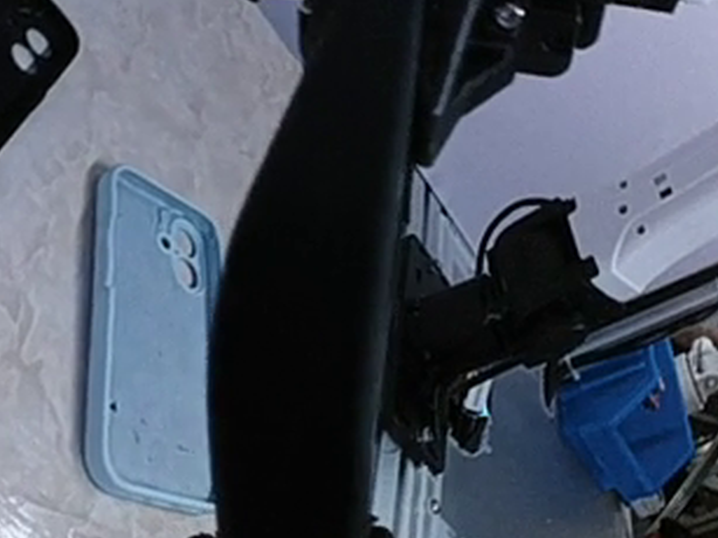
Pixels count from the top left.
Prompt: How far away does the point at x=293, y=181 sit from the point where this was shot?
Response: 6.3cm

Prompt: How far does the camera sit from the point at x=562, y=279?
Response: 53.3cm

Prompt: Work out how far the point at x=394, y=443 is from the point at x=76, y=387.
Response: 25.6cm

